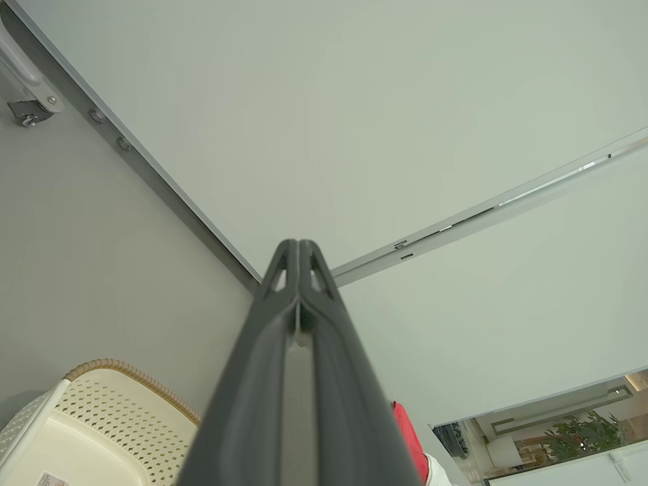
Which is further off, pixel 46,357 or the plant located at 581,431?
A) pixel 46,357 B) the plant located at 581,431
-> B)
What's the straight distance from the plant located at 581,431 over to pixel 590,327?
A) 397.0 cm B) 666.2 cm C) 236.6 cm
-> A)
How far is pixel 52,183 from me, looking through this camera?
A) 57.0 cm B) 32.9 cm
-> A)
how far behind pixel 40,115, depth-wise, is pixel 563,216?
A) 36.2 cm B) 52.1 cm
-> A)
For pixel 538,48 and pixel 613,313, whose distance to the camera is larger?
A) pixel 613,313 B) pixel 538,48
-> A)
camera to pixel 590,327 distance pls
A) 117.0 cm B) 78.4 cm C) 35.2 cm D) 52.5 cm
-> A)
